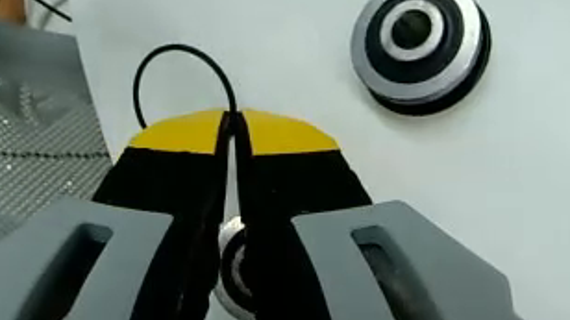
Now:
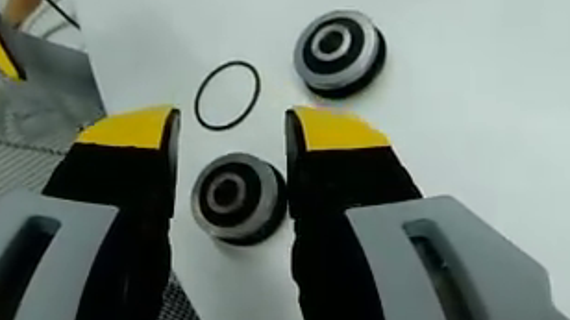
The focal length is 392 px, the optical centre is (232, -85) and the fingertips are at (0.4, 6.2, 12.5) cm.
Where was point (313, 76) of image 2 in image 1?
[384, 84]
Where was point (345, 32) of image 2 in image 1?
[432, 12]
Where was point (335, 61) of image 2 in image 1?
[421, 62]
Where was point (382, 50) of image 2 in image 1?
[485, 39]
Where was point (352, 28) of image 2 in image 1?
[443, 5]
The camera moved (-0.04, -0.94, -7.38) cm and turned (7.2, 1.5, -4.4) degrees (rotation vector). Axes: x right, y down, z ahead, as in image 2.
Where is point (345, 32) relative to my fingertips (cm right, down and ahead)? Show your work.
Same point in image 1: (432, 12)
Lens distortion: too large to triangulate
Depth ≈ 17.0 cm
Right of the camera ≈ 5.2 cm
Down from the camera ≈ 5.4 cm
Offset = (right, down, depth) − fingertips = (5.2, 5.4, 17.0) − (0.4, 6.2, 12.5) = (4.8, -0.8, 4.5) cm
Between the fingers? no
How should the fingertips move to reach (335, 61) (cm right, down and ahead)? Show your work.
Same point in image 1: (421, 62)
Lens distortion: large, but it has little effect on this depth
Without the rotation = (421, 62) rotated by (-7.2, -1.5, 4.4) degrees = (405, 134)
Parallax in y = 134 − 61 = 73 px
Pixels from centre = 134 − (-85) = 219 px
Depth = (focal length × move down − pixels from centre × move ahead) / parallax = (392 × (-0.94) − 219 × (-7.38)) / 73 = (-368.48 − (-1616.22)) / 73 = 1247.74 / 73 = 17.1 cm
Right of the camera ≈ 4.9 cm
Down from the camera ≈ 6.9 cm
Offset = (right, down, depth) − fingertips = (4.9, 6.9, 17.1) − (0.4, 6.2, 12.5) = (4.5, 0.7, 4.6) cm
Between the fingers? no
